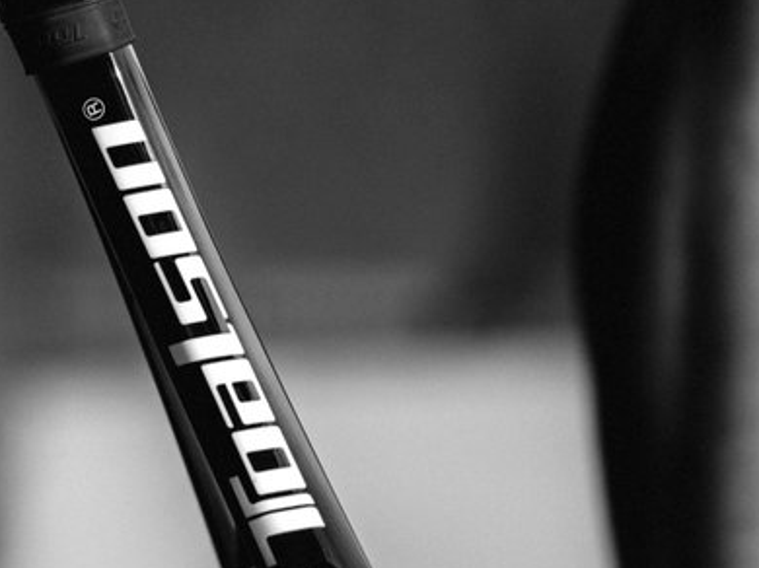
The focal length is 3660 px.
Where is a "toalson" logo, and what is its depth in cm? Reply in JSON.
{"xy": [211, 347], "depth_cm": 87.0}
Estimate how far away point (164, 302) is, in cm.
87.0
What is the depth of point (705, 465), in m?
1.046
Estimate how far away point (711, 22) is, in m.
1.083
